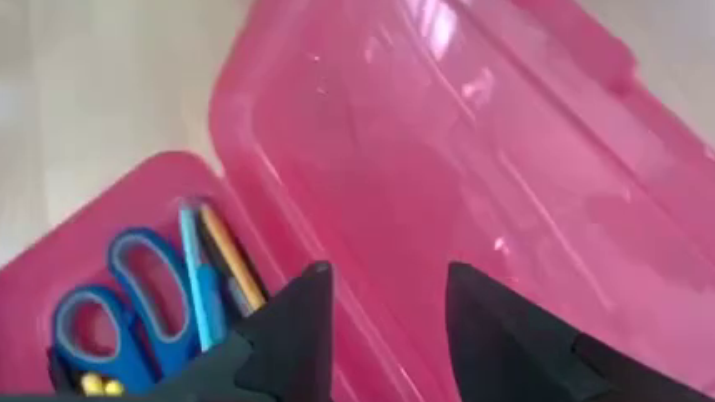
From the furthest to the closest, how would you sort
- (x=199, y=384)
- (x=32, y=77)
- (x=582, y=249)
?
(x=32, y=77) > (x=582, y=249) > (x=199, y=384)

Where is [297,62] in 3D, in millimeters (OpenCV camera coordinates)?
(-32, -74, 292)

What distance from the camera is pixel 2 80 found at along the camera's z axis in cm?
34.1

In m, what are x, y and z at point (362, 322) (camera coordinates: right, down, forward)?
(0.002, 0.054, 0.241)

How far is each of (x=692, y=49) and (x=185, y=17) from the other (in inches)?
10.44

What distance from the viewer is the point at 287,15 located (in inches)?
11.95

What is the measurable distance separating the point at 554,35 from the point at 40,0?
1.060ft

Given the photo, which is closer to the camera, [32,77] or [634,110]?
[634,110]

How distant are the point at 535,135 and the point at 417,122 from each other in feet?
0.180

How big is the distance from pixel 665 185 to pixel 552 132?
51mm

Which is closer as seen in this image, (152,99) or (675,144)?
(675,144)

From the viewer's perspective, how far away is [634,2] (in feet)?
0.851

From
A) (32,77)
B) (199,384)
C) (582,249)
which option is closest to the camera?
(199,384)

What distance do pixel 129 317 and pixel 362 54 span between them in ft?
0.578

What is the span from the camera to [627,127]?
242 mm

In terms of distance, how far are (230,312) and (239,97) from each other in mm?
116

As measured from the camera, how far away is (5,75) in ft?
1.119

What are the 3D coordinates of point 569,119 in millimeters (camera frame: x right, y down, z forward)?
(95, -37, 249)

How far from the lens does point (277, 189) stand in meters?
0.271

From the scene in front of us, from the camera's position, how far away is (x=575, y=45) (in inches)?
10.20

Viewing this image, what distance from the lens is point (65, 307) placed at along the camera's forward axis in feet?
0.881

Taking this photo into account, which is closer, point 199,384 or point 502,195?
point 199,384

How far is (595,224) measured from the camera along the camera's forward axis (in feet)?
0.761
